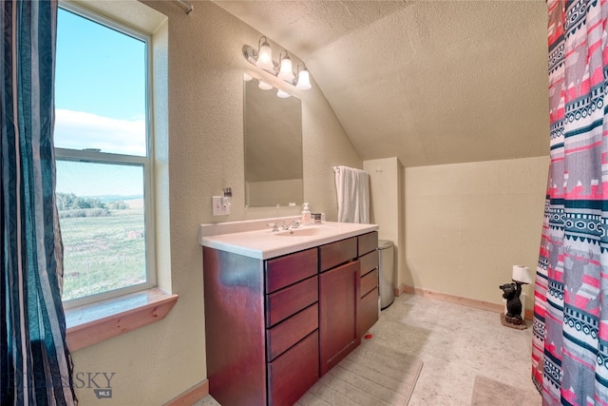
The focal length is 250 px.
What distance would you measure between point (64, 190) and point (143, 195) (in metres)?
0.31

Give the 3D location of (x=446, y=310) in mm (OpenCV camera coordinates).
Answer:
(1413, 1061, 2434)

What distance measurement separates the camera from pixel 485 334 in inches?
79.0

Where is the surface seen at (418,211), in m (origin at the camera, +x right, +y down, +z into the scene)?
(1.31, 0.10, 2.81)

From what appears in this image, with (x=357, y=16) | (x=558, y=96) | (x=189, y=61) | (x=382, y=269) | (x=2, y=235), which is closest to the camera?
(x=2, y=235)

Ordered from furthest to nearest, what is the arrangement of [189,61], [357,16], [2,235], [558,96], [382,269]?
1. [382,269]
2. [357,16]
3. [189,61]
4. [558,96]
5. [2,235]

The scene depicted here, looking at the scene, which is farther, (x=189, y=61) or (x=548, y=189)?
(x=189, y=61)

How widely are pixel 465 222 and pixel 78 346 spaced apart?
9.92 ft

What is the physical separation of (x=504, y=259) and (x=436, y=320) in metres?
0.90

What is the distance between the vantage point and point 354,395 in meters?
1.40

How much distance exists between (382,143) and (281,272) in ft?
6.61

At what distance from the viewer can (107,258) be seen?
120 cm

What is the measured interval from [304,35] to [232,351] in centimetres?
206

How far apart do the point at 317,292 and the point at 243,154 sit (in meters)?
0.98

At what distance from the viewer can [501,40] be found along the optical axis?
160cm

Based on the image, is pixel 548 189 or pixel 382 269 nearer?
pixel 548 189

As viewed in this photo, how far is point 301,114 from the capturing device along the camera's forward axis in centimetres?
211

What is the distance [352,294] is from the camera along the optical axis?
1595 millimetres

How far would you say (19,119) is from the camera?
0.76m

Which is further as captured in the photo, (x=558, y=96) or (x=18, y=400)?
(x=558, y=96)

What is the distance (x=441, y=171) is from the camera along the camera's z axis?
2.65 metres

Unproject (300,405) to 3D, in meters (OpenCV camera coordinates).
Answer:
(-0.02, 1.11, 1.35)

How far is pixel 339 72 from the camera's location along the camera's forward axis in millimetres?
2096
